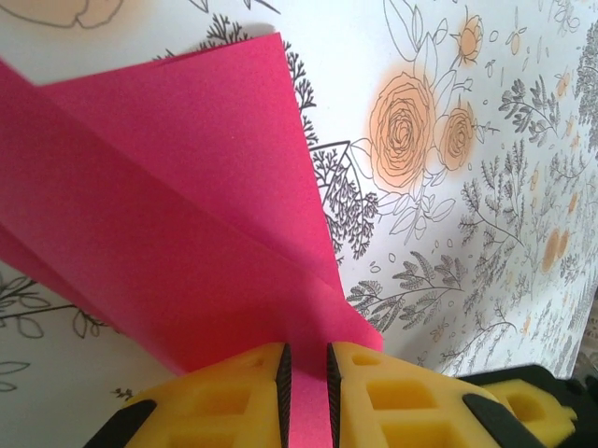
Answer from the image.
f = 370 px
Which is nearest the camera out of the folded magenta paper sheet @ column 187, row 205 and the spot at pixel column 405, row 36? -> The folded magenta paper sheet @ column 187, row 205 is closer.
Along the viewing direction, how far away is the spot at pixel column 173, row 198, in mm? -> Somewhere near 74 millimetres.
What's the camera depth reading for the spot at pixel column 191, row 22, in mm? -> Somewhere near 72 millimetres.
